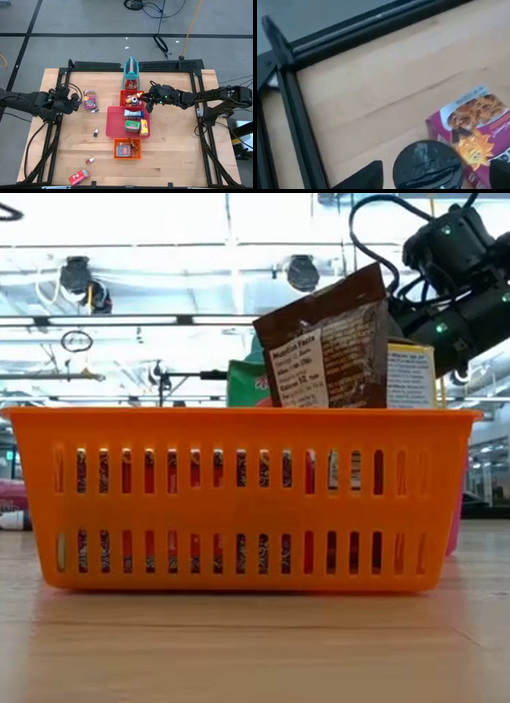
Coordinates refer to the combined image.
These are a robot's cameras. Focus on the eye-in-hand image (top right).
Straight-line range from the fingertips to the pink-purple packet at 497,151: 0.128 m.
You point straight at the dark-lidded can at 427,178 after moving 0.001 m to the left and 0.032 m down.
